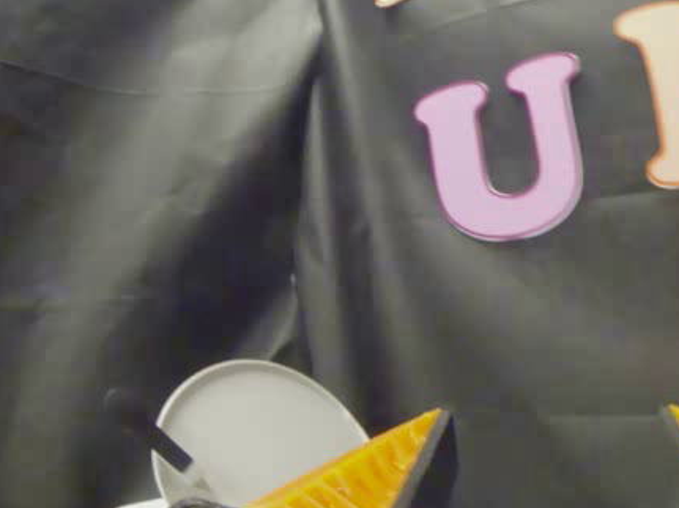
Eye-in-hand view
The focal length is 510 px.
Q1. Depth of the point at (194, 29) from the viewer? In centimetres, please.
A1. Roughly 97.6 centimetres.

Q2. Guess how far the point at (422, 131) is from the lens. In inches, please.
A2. Roughly 34.5 inches.

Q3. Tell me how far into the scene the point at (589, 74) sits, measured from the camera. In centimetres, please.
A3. Roughly 66.5 centimetres.

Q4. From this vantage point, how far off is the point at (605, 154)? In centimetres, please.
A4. Roughly 64.4 centimetres.

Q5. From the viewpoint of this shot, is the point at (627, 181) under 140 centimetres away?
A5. Yes.

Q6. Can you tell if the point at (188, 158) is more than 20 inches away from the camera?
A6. Yes.

